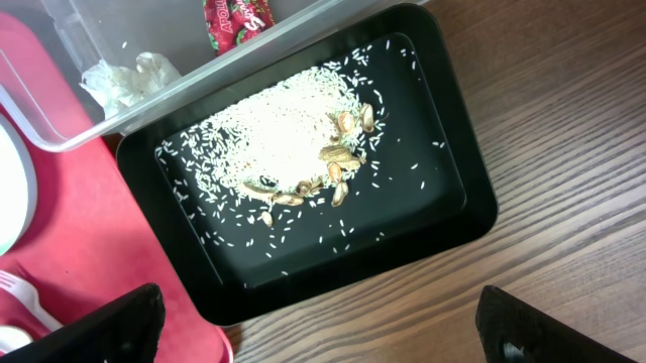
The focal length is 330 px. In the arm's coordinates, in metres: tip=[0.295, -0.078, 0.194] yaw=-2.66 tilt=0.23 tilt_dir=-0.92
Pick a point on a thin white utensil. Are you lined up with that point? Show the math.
Thin white utensil: at (27, 291)
Spot straight below the gripper: (329, 175)
Error right in the image ≈ -0.314 m
Error up in the image ≈ -0.130 m
Image right, in the arm's axes = (cos(yaw), sin(yaw)) = (cos(-2.66), sin(-2.66)) = (-0.886, -0.463)
Image up, in the arm's axes = (-sin(yaw), cos(yaw)) = (0.463, -0.886)
Move = error right · image right + error up · image up = -0.314 · (-0.886, -0.463) + (-0.130) · (0.463, -0.886) = (0.218, 0.261) m
New position = tip + move = (0.295, -0.078) + (0.218, 0.261) = (0.513, 0.183) m
Distance to move = √(0.218² + 0.261²) = 0.340 m
Lined up (within 0.02 m)? 0.340 ≥ 0.02, so no
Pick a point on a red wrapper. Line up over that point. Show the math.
Red wrapper: at (238, 18)
Spot straight below the gripper: (329, 175)
Error right in the image ≈ -0.074 m
Error up in the image ≈ 0.128 m
Image right, in the arm's axes = (cos(yaw), sin(yaw)) = (cos(-2.66), sin(-2.66)) = (-0.886, -0.463)
Image up, in the arm's axes = (-sin(yaw), cos(yaw)) = (0.463, -0.886)
Move = error right · image right + error up · image up = -0.074 · (-0.886, -0.463) + 0.128 · (0.463, -0.886) = (0.125, -0.079) m
New position = tip + move = (0.295, -0.078) + (0.125, -0.079) = (0.420, -0.157) m
Distance to move = √(0.125² + (-0.079)²) = 0.148 m
Lined up already (within 0.02 m)? 0.148 ≥ 0.02, so no
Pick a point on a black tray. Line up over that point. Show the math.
Black tray: at (431, 218)
Spot straight below the gripper: (329, 175)
Error right in the image ≈ 0.093 m
Error up in the image ≈ -0.038 m
Image right, in the arm's axes = (cos(yaw), sin(yaw)) = (cos(-2.66), sin(-2.66)) = (-0.886, -0.463)
Image up, in the arm's axes = (-sin(yaw), cos(yaw)) = (0.463, -0.886)
Move = error right · image right + error up · image up = 0.093 · (-0.886, -0.463) + (-0.038) · (0.463, -0.886) = (-0.100, -0.009) m
New position = tip + move = (0.295, -0.078) + (-0.100, -0.009) = (0.195, -0.087) m
Distance to move = √((-0.100)² + (-0.009)²) = 0.100 m
Lined up already (within 0.02 m)? 0.100 ≥ 0.02, so no
